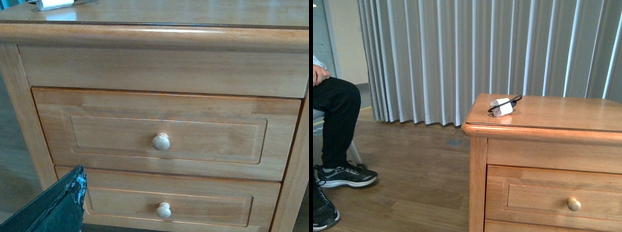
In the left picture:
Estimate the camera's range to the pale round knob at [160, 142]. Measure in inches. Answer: approximately 16.0 in
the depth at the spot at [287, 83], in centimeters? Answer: approximately 34.1 cm
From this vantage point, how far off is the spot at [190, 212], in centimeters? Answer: approximately 50.3 cm
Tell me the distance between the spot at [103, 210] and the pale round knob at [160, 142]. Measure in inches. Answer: approximately 8.5 in
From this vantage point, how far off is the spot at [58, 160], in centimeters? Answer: approximately 48.2 cm
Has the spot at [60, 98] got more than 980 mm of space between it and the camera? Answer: no
